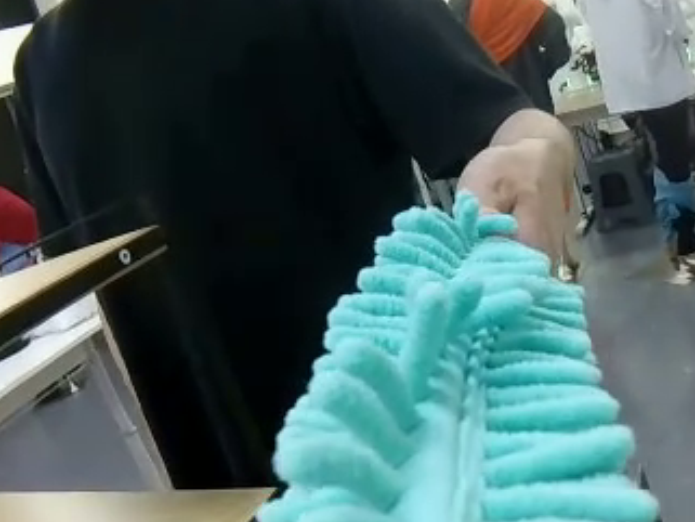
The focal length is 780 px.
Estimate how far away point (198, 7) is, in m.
0.579
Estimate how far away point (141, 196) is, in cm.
63.5
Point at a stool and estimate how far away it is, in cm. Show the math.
Position in the image: (618, 176)
Edges: (612, 150), (627, 218)
Span in pixels = sqrt((627 - 612)**2 + (218 - 150)**2) = 70 px
Real span ~ 34.7 cm
Distance = focal length * real span / span in pixels = 780 * 34.7 / 70 = 386.7 cm
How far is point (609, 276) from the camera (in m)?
3.359
